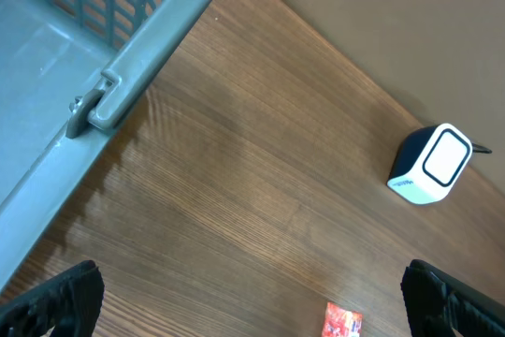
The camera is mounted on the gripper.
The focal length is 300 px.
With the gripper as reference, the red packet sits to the right.
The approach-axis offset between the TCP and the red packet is twenty-four centimetres.
